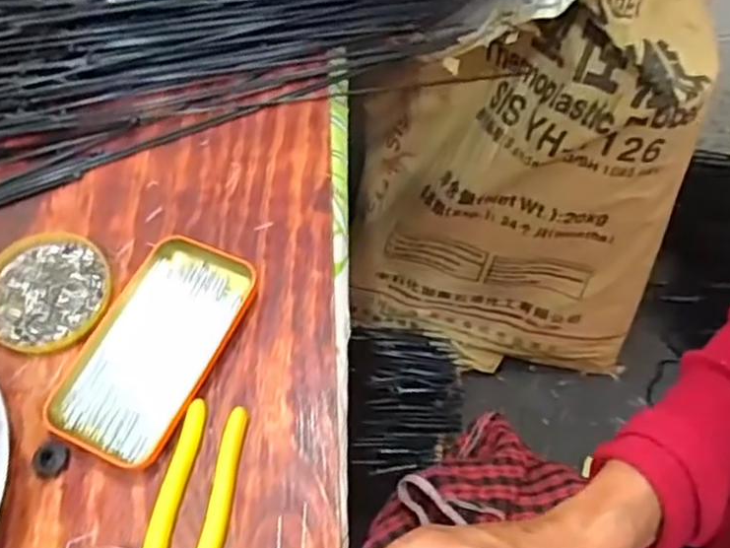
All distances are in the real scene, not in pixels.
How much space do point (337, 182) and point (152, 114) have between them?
0.496ft

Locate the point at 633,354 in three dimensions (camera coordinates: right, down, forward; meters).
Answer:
(0.482, 0.144, 1.314)

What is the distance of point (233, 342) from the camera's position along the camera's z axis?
475mm

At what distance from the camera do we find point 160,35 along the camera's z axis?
1.889 feet

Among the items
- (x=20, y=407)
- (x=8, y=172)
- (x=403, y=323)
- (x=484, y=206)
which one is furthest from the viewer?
(x=403, y=323)

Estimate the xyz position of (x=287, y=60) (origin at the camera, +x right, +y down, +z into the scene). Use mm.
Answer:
(-62, -170, 586)

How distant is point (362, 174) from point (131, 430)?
81.1 cm

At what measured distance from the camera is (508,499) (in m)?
0.584

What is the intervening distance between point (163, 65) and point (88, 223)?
144mm

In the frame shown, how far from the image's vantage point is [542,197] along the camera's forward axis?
0.962 metres

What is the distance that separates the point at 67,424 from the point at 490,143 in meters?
0.677

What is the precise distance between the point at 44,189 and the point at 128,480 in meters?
0.234

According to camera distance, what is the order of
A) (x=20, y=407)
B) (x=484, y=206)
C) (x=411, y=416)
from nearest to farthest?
(x=20, y=407) < (x=484, y=206) < (x=411, y=416)

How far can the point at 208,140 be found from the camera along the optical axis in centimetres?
55.8

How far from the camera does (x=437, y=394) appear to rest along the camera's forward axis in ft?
3.618

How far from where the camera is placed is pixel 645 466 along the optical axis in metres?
0.355

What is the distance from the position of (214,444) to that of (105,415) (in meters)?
0.070

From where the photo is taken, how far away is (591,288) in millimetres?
1097

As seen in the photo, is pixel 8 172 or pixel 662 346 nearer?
pixel 8 172

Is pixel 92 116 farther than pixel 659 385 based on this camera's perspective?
No

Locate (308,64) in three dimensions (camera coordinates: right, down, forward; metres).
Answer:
(-0.045, -0.166, 0.583)

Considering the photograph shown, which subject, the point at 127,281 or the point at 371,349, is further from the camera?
the point at 371,349

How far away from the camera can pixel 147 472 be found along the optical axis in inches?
16.89
